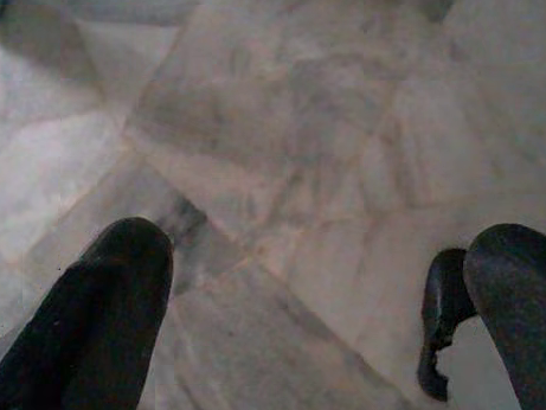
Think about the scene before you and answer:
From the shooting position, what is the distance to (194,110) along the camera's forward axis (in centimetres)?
72.0

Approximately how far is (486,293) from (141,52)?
0.731m

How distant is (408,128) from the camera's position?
0.659m

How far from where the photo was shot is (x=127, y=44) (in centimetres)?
74.5

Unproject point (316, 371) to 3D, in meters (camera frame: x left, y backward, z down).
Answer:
(-0.063, -0.674, 0.236)

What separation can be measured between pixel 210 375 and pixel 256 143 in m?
0.344

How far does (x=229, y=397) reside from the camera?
69.9 cm

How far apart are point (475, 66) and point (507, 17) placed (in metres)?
0.077

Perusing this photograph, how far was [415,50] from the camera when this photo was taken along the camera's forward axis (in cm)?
66.0

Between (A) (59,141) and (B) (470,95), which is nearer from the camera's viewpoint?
(B) (470,95)

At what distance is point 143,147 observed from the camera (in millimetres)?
735

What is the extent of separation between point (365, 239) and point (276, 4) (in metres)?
0.363

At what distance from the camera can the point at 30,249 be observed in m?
0.775

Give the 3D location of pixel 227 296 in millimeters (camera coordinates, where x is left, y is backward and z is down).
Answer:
(65, -702, 134)

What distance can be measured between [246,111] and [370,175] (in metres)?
0.201

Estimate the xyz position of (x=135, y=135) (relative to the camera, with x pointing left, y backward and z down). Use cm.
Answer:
(20.7, -73.8, -10.4)

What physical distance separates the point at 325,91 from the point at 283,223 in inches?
7.71

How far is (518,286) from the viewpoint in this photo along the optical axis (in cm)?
8.3

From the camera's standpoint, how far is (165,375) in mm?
720
